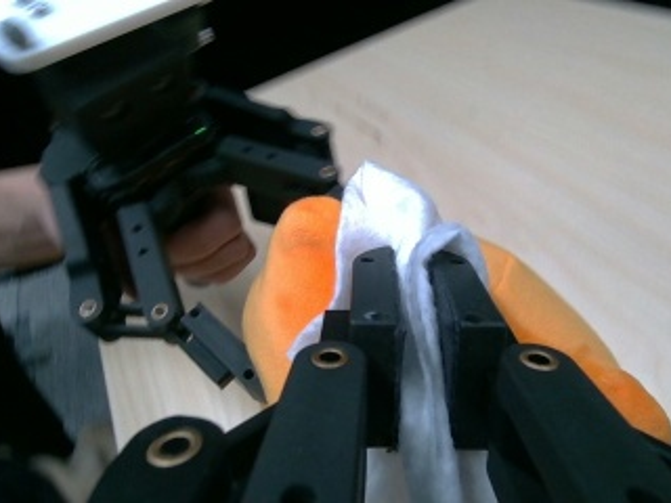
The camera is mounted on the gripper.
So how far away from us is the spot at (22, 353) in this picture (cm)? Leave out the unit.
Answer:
129.9
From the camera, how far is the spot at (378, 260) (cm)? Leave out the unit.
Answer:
9.4
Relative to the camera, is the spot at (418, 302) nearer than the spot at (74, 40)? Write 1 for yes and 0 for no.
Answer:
1
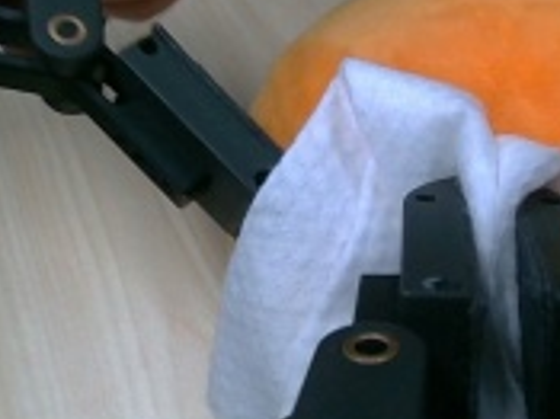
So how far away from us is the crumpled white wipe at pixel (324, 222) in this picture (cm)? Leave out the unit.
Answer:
9.6
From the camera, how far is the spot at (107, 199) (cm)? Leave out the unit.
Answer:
24.6
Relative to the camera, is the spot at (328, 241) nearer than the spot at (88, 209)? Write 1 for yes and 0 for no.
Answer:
1
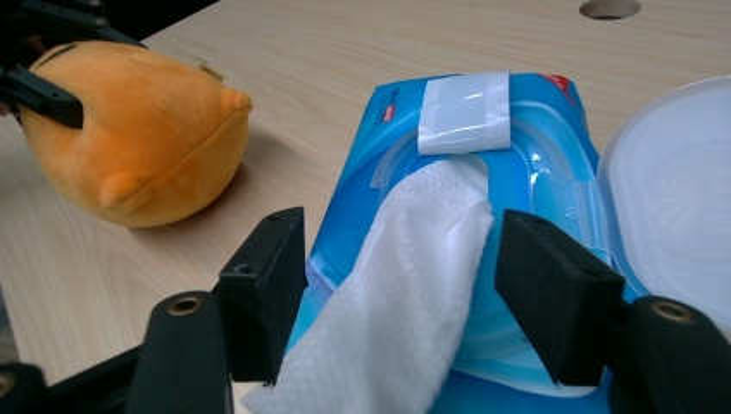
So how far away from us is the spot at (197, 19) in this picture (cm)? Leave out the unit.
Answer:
58.0
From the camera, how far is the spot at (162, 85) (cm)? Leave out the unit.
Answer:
21.9
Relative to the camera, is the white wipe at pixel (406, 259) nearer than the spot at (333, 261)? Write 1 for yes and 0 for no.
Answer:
1
